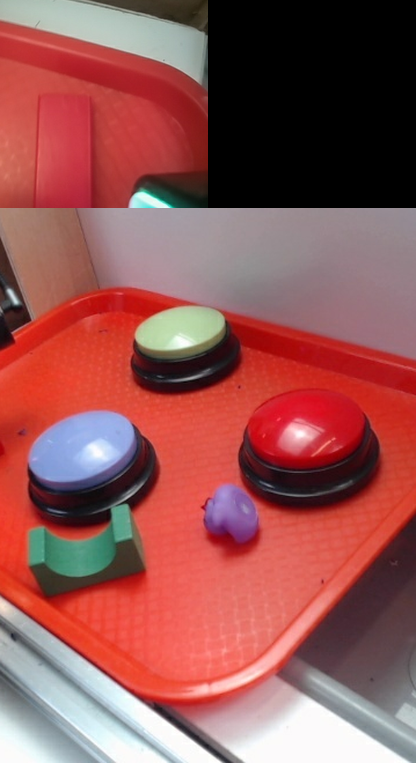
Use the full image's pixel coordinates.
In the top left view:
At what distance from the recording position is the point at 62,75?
144mm

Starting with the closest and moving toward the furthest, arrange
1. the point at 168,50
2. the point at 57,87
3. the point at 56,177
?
1. the point at 56,177
2. the point at 57,87
3. the point at 168,50

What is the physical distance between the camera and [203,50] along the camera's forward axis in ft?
0.581

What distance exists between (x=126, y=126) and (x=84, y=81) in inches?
1.50

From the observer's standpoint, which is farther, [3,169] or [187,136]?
[187,136]

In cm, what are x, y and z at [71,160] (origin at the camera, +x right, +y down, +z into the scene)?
(-1.6, 2.9, 11.5)

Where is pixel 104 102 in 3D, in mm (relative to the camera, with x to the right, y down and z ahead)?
(0, -1, 144)

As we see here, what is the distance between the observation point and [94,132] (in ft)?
0.446

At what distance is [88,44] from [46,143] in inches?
2.52

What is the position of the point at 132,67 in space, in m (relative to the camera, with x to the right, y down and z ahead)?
(0.016, -0.021, 0.139)

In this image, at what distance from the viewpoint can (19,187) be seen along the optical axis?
11.6 centimetres

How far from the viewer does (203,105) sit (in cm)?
13.8

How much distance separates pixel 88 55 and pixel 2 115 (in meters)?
0.063

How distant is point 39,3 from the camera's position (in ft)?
0.535

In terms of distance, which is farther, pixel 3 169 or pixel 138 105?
pixel 138 105

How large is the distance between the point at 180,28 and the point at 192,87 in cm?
6.1

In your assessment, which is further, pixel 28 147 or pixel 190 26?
pixel 190 26

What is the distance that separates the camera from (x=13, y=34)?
13.1 centimetres

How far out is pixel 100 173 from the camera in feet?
0.421

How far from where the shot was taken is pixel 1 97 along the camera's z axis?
13.2 cm

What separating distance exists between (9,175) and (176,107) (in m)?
0.107

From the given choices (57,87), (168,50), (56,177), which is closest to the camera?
(56,177)

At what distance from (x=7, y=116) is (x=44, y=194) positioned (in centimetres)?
5.3
